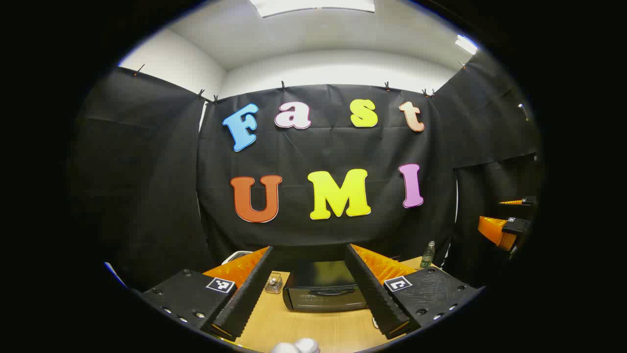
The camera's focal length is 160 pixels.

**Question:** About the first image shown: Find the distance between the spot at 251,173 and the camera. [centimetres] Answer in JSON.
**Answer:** {"result_cm": 82.5}

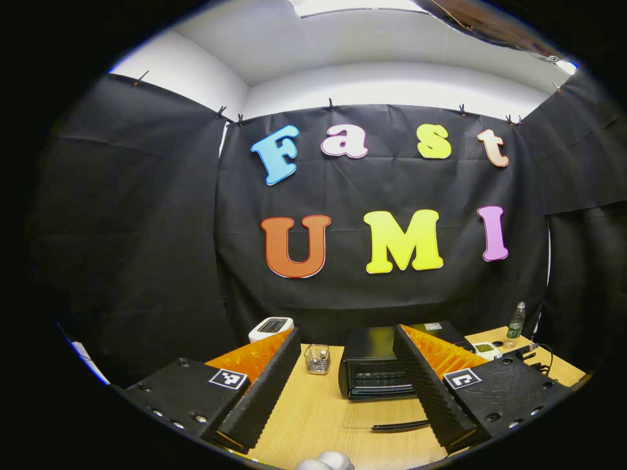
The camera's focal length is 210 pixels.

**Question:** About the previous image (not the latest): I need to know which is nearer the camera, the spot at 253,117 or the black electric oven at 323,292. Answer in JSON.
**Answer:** {"result": "black electric oven at 323,292"}

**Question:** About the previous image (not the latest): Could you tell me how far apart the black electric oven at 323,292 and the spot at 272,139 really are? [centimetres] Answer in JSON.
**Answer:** {"result_cm": 85.4}

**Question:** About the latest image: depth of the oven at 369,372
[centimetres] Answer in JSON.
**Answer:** {"result_cm": 45.4}

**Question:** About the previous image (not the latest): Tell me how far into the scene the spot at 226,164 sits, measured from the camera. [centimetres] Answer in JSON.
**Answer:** {"result_cm": 83.2}

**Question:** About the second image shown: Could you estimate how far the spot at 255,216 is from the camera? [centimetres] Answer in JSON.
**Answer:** {"result_cm": 92.3}

